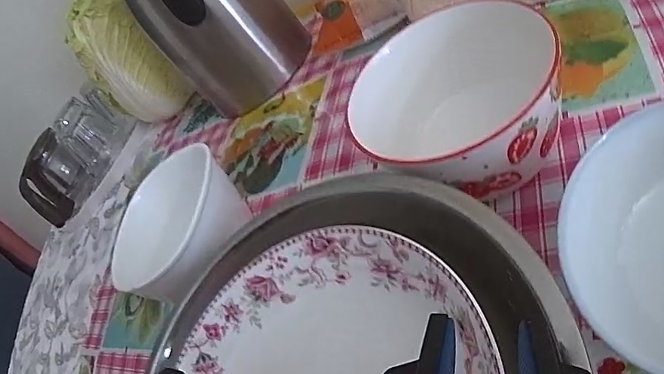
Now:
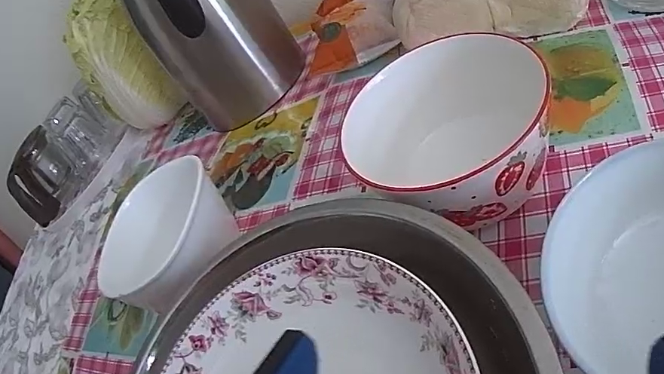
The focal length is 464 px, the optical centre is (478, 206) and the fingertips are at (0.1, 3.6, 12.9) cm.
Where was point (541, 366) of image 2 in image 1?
[561, 339]
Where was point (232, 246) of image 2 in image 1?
[243, 230]
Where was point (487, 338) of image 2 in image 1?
[504, 312]
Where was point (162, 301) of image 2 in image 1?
[177, 292]
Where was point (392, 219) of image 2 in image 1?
[403, 193]
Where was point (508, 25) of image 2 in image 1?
out of view
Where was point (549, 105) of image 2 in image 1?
[560, 70]
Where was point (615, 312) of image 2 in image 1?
[637, 280]
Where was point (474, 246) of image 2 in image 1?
[488, 217]
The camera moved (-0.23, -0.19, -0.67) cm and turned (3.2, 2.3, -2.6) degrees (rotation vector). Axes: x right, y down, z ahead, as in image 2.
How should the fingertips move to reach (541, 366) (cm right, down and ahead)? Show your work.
In image 1: (561, 339)
Lens distortion: small
With the camera's turn undone = (561, 339) rotated by (-3.2, -2.3, 2.6) degrees = (536, 370)
Parallax in x = 536 - 541 = -5 px, too small to triangulate
Depth ~ 13.8 cm
Right of the camera ~ 2.0 cm
Down from the camera ~ 5.0 cm
From the fingertips = (right, down, depth) - fingertips = (2.0, 5.0, 13.8) - (0.1, 3.6, 12.9) = (1.9, 1.4, 0.9) cm
Between the fingers? maybe
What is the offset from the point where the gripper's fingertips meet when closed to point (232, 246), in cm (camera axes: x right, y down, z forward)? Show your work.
In image 1: (243, 230)
Lens distortion: too large to triangulate
Depth ~ 22.4 cm
Right of the camera ~ -13.2 cm
Down from the camera ~ 2.1 cm
From the fingertips = (right, down, depth) - fingertips = (-13.2, 2.1, 22.4) - (0.1, 3.6, 12.9) = (-13.3, -1.5, 9.5) cm
Between the fingers? no
